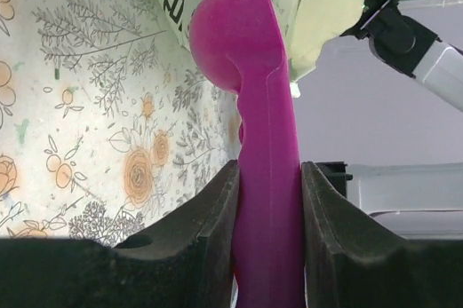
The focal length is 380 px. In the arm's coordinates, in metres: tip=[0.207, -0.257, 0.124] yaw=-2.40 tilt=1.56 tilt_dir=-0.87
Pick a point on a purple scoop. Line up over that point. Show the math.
Purple scoop: pixel (237, 48)
Going straight down, the gripper lands at: (9, 187)
Gap right in the picture ≈ -0.012 m (measured parallel to the ground, though from here the point appears right of the landing spot)
Gap up in the picture ≈ 0.056 m
Picture right, in the arm's axes = (cos(yaw), sin(yaw)) = (cos(-2.40), sin(-2.40)) = (-0.737, -0.675)
Picture up, in the arm's axes = (-sin(yaw), cos(yaw)) = (0.675, -0.737)
Move = gap right × picture right + gap up × picture up = -0.012 × (-0.737, -0.675) + 0.056 × (0.675, -0.737) = (0.047, -0.033) m
Goal = tip + move = (0.207, -0.257) + (0.047, -0.033) = (0.254, -0.290) m
Length of the move = √(0.047² + (-0.033)²) = 0.057 m
Lined up before moving (within 0.02 m)? 0.057 ≥ 0.02, so no
